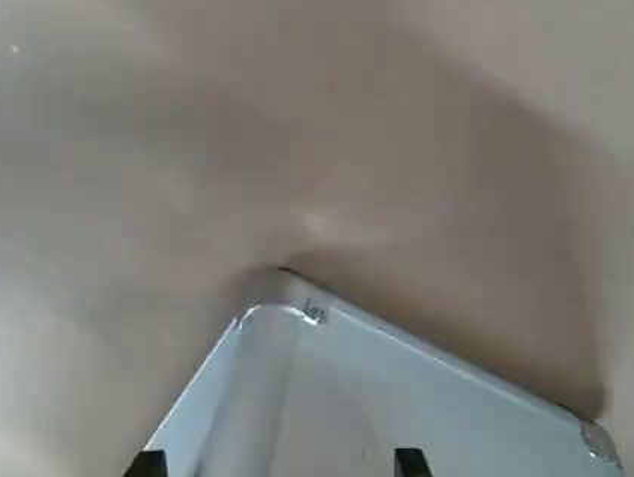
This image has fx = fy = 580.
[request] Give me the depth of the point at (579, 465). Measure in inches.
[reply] 7.9 in or so.
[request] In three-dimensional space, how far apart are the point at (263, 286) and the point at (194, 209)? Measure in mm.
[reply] I get 34 mm.
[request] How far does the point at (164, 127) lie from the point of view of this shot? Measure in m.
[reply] Roughly 0.176 m.
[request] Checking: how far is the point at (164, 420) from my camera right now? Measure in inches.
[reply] Close to 10.6 in.
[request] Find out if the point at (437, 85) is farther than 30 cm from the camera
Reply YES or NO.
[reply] NO
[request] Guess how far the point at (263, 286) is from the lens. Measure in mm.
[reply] The camera is 196 mm from the point at (263, 286).
